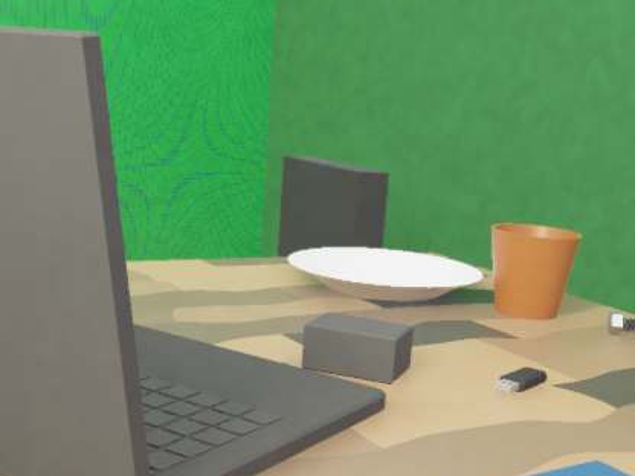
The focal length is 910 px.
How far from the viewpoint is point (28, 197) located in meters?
0.347

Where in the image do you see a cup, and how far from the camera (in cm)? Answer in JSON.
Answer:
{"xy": [531, 269], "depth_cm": 77.9}

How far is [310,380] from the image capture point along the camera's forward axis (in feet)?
1.779

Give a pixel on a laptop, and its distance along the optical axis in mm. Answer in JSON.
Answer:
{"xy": [3, 273], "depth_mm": 368}

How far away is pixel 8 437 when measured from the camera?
0.400 meters

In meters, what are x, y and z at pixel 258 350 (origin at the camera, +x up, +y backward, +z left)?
(-0.079, -0.642, 0.041)

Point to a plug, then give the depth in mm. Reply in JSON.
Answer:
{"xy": [521, 380], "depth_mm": 582}

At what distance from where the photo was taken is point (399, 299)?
827 mm

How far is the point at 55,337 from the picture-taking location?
0.361m

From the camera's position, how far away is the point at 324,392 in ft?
1.711

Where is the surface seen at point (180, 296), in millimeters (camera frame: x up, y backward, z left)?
(-51, -785, 115)

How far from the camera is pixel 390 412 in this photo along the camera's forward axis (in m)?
0.530

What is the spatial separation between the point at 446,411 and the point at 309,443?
111mm

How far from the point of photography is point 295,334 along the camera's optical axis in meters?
0.689
